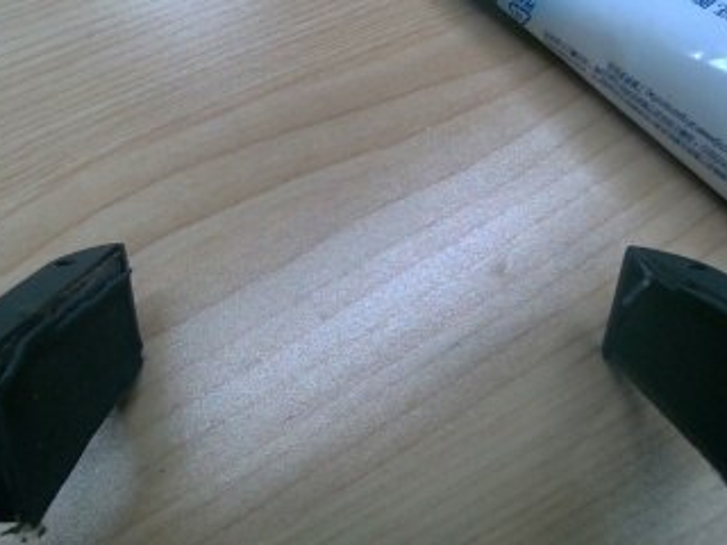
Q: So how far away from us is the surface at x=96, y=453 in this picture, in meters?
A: 0.089
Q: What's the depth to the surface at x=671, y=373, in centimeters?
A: 7.7
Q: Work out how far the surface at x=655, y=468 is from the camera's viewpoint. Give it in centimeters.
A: 9.5
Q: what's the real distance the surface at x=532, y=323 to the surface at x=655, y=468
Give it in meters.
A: 0.034
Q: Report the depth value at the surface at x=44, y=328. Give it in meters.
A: 0.061
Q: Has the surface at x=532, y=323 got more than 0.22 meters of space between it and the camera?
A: Nope
